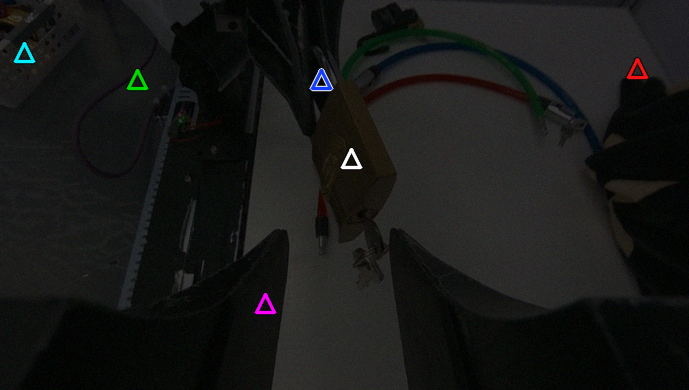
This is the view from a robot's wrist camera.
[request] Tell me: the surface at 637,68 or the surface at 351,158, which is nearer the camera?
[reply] the surface at 351,158
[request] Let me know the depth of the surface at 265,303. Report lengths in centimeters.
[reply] 10 centimetres
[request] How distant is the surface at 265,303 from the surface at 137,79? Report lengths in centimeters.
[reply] 58 centimetres
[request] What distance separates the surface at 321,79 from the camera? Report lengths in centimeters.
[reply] 18 centimetres
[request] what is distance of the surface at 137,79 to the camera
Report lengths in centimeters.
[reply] 55 centimetres
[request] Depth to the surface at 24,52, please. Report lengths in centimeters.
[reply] 49 centimetres
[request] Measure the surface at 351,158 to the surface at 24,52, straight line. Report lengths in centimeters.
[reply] 59 centimetres
